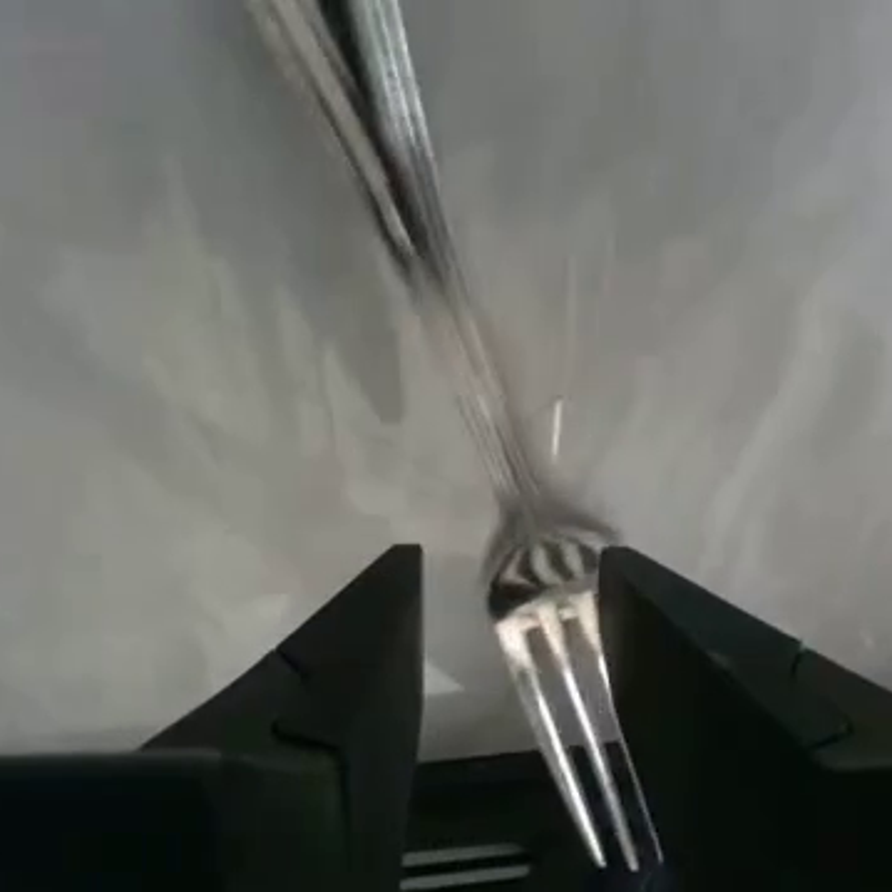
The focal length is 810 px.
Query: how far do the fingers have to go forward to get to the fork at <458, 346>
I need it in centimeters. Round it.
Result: 1 cm.
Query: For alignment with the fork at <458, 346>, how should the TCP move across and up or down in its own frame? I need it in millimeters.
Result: 10 mm left / 30 mm up.
